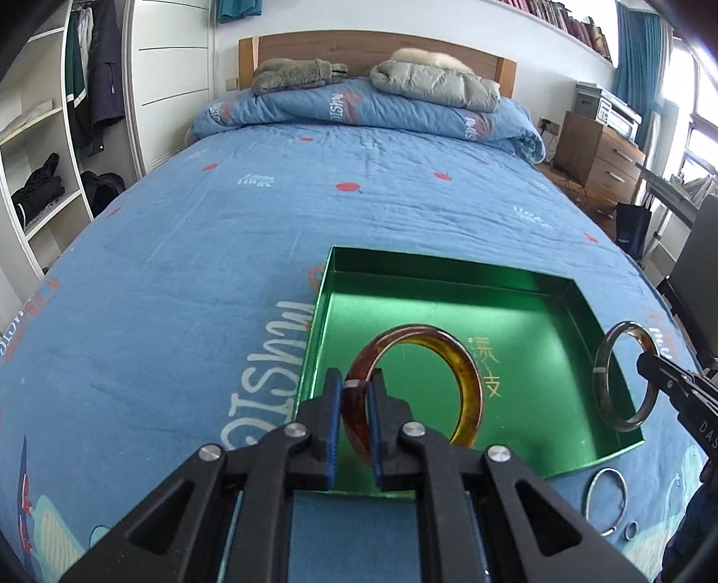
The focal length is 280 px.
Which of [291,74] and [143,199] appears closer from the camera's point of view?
[143,199]

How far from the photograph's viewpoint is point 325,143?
0.72m

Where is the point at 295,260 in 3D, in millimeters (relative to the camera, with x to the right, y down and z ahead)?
(-71, -35, 305)

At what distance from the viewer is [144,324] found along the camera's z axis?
22.5cm

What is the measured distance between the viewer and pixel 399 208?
16.73 inches

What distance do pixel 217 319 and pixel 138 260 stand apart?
203mm

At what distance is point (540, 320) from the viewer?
0.26 meters

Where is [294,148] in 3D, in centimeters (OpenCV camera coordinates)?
(-17.3, -38.9, 67.2)

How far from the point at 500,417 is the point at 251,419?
0.19 meters

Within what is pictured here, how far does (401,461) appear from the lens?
6.4 cm

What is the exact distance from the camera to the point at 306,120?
3.199ft

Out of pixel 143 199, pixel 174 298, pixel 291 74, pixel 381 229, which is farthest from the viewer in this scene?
pixel 291 74

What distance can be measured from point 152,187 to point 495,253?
743 mm

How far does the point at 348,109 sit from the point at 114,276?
0.98 metres

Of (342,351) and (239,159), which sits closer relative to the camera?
(342,351)

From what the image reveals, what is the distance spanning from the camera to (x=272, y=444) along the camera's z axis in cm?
6.4

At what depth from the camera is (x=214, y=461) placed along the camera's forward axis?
0.05 meters

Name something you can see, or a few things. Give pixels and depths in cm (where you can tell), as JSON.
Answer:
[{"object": "small ring", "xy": [632, 531]}, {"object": "blue quilt", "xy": [199, 269], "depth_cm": 29.0}]
